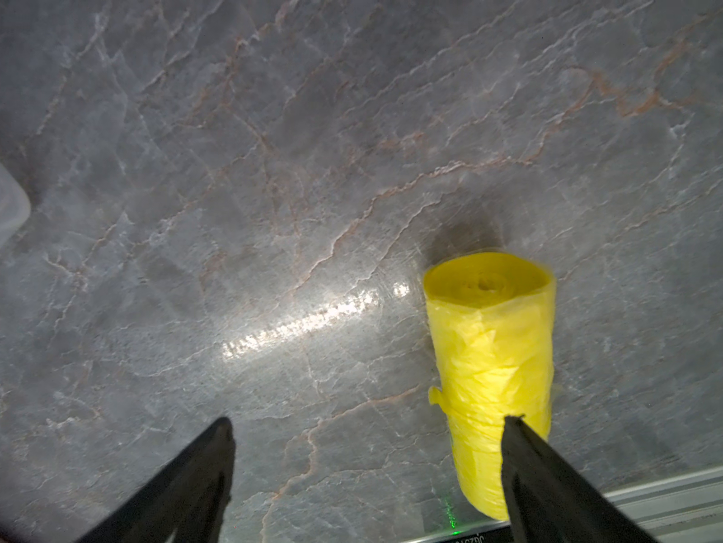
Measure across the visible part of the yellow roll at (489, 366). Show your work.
Real span ≈ 13.1 cm
Edges: (489, 252), (489, 516)
Span in pixels = 516 − 252 = 264 px
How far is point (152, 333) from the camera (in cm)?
16.6
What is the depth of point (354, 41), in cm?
11.7
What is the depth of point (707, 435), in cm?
20.7
